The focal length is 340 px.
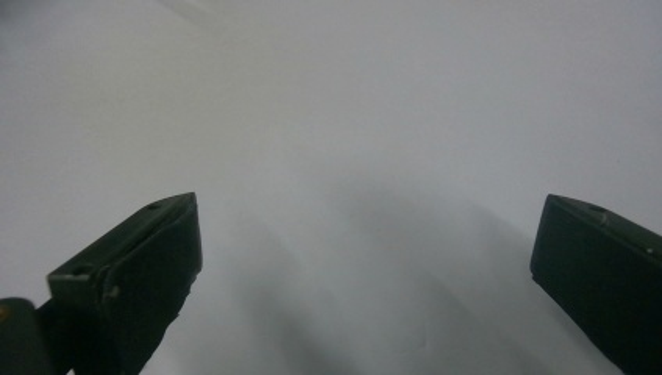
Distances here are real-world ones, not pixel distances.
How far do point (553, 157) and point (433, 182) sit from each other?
57 millimetres

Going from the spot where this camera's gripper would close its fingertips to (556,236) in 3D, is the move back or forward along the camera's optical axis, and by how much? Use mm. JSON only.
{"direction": "back", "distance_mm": 32}

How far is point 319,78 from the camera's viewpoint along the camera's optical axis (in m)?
0.21

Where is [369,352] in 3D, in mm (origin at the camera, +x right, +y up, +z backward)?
(13, -56, -115)

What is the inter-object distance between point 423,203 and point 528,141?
6.4 cm

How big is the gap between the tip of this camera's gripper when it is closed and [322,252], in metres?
0.04

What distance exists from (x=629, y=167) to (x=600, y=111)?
0.04 m

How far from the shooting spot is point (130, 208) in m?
0.16

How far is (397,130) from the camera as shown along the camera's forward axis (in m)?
0.17

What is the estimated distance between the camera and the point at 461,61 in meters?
0.20

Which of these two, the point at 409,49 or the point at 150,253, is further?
the point at 409,49

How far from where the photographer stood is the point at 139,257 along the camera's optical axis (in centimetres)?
6.3

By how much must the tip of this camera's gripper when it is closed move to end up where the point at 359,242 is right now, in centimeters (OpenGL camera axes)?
(0.3, -1.6, -2.7)

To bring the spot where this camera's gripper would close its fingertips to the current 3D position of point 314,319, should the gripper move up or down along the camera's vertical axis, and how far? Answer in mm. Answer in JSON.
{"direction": "down", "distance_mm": 41}

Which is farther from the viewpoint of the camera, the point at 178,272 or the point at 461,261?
the point at 461,261

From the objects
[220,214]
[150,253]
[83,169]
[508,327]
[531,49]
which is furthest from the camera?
[531,49]

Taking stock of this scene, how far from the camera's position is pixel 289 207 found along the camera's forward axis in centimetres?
15.3

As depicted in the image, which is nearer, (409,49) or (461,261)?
(461,261)

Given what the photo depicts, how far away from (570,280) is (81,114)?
254 mm

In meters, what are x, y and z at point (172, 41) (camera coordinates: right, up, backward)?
(-0.117, 0.108, -0.249)

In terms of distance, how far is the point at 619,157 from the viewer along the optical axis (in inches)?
5.98

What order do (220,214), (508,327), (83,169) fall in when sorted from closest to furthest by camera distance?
(508,327) < (220,214) < (83,169)

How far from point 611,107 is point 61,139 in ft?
0.98

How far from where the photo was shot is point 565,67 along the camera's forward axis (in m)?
0.19

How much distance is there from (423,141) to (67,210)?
0.18 m

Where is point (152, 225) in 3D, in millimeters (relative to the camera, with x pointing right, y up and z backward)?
(-37, -8, -69)

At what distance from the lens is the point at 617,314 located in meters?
0.07
